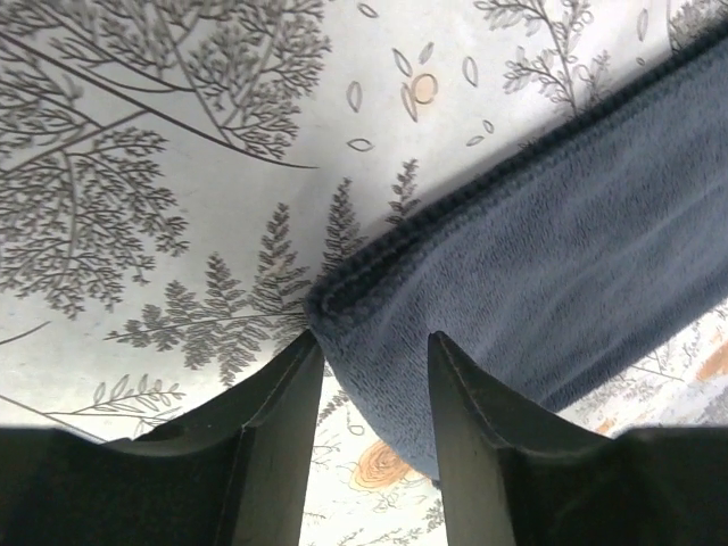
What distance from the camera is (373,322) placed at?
0.494ft

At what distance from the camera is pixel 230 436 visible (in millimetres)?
72

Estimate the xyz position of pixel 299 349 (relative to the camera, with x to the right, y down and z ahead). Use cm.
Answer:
(-1.6, 1.9, 12.4)

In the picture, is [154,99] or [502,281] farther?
[502,281]

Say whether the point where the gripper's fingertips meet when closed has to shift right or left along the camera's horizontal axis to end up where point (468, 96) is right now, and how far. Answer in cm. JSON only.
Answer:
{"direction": "right", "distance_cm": 2.4}

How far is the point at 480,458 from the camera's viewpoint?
0.07m

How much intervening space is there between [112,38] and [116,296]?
2.24 inches

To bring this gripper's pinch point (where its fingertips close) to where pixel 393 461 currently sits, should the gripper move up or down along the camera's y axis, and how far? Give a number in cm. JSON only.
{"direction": "down", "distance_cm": 6.3}

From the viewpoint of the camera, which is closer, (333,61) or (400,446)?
(333,61)

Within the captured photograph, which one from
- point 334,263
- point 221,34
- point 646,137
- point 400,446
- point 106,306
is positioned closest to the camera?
point 221,34

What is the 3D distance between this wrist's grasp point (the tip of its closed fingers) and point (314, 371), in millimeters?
26

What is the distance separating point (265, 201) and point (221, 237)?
0.045 feet

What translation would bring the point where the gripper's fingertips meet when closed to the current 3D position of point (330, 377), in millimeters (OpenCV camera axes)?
(-15, 15, 18)

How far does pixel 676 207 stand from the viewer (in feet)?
0.62

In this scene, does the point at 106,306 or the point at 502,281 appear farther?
the point at 502,281

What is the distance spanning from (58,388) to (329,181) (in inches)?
3.36

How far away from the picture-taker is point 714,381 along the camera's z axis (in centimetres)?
38.6

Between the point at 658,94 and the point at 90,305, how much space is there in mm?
177

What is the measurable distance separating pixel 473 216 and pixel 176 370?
9.7 centimetres

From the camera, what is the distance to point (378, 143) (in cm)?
12.6

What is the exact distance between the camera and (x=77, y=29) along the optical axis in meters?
0.09

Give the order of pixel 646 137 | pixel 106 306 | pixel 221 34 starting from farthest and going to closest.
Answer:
1. pixel 646 137
2. pixel 106 306
3. pixel 221 34

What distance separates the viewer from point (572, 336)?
8.37 inches

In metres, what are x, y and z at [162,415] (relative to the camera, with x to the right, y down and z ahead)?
(-0.058, 0.041, 0.143)

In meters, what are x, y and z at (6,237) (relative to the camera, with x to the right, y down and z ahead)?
(-0.072, -0.007, 0.100)

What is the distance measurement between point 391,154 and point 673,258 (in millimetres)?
160

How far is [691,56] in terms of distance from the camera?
0.16 meters
